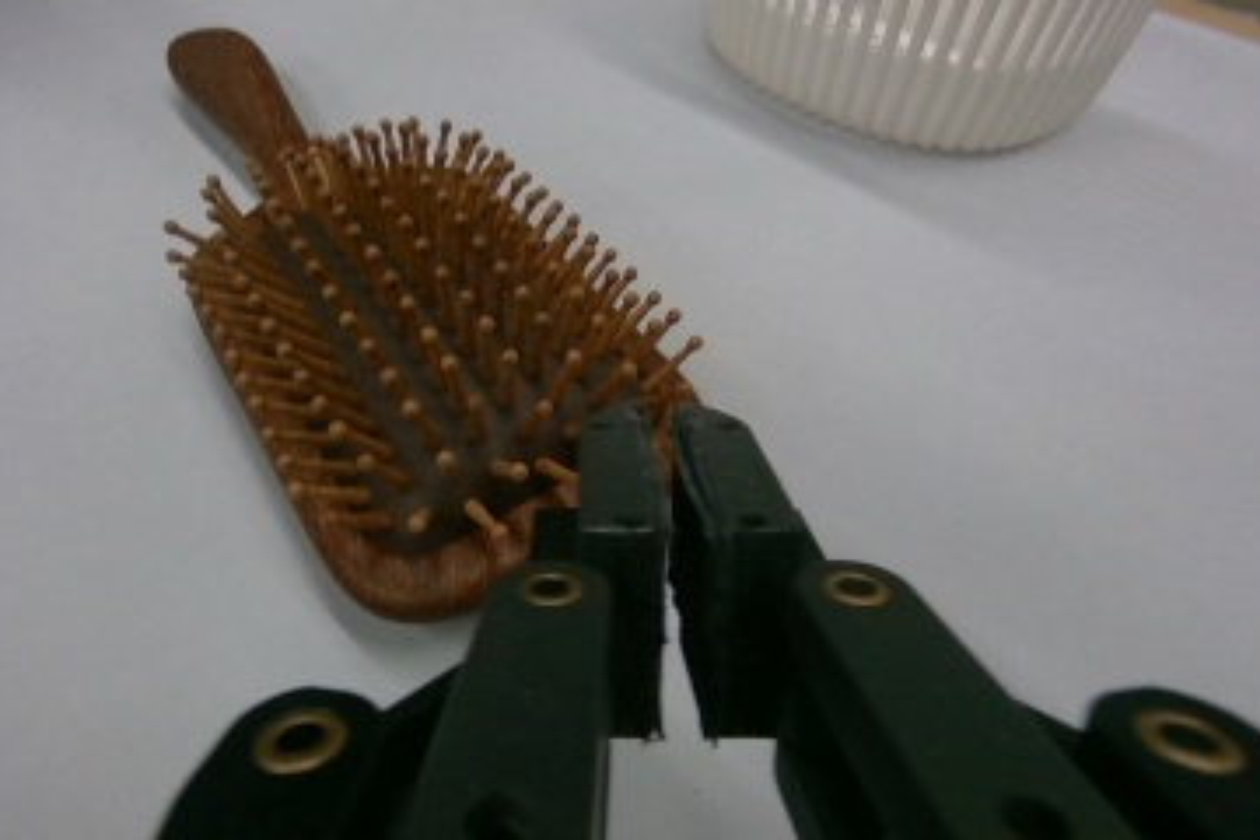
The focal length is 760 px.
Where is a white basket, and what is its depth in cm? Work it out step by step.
Position in the image: (943, 75)
Edges: (743, 75), (1107, 75)
Size in pixels = 1107 − 743 = 364 px
Actual size ≈ 11.6 cm
Distance from the camera = focal length × actual size ÷ size in pixels = 760 × 11.6 ÷ 364 = 24.2 cm
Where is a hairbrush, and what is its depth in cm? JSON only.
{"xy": [428, 323], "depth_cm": 16.3}
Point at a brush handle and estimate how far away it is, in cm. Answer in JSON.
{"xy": [222, 68], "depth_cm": 24.6}
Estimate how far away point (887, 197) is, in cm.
23.7
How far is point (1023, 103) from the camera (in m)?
0.237
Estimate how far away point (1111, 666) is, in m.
0.142
